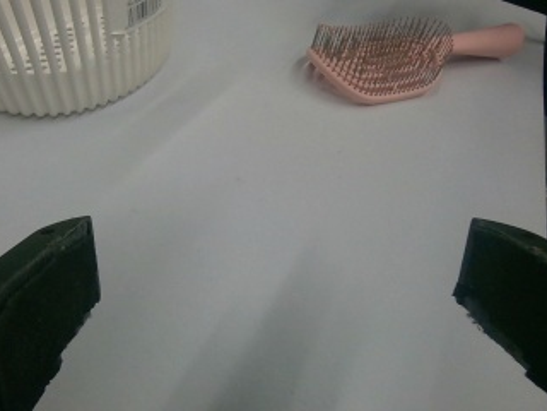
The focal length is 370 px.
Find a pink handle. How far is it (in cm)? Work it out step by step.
Pixel: (494, 41)
Endpoints: (488, 28), (488, 55)
Apparent size = 55 - 28 = 27 px
Real size ≈ 2.3 cm
Distance from the camera = focal length · real size / apparent size = 370 · 2.3 / 27 = 31.5 cm
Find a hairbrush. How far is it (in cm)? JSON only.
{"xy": [382, 59], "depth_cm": 30.1}
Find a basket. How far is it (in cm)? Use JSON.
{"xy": [40, 57], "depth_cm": 18.6}
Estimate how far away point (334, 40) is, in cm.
30.6
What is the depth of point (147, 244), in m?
0.178
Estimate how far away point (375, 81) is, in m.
0.278
